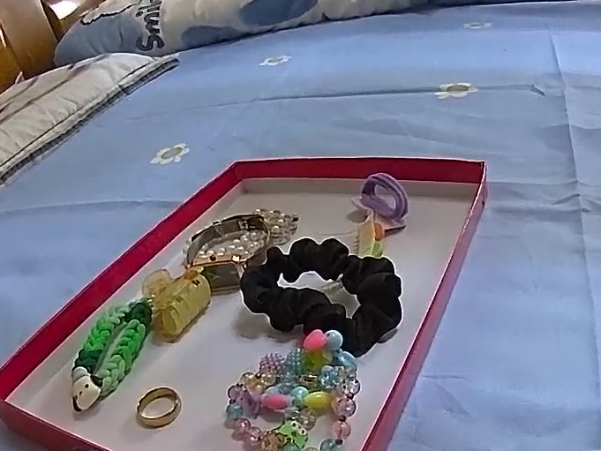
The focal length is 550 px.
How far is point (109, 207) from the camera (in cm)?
48.2
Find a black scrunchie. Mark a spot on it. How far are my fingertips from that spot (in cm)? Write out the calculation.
Where the fingertips would meet: pixel (338, 447), depth: about 12.9 cm
Black scrunchie: pixel (368, 278), depth: about 27.4 cm
Forward = object depth - fingertip depth = 27.4 - 12.9 = 14.5 cm
Right of the fingertips: about 1.6 cm
Down from the fingertips: about -4.6 cm
Straight-line distance = sqrt(forward^2 + right^2 + down^2) = sqrt(14.5^2 + 1.6^2 + (-4.6)^2) = 15.3 cm
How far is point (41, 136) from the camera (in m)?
0.696
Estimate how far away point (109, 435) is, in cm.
24.9
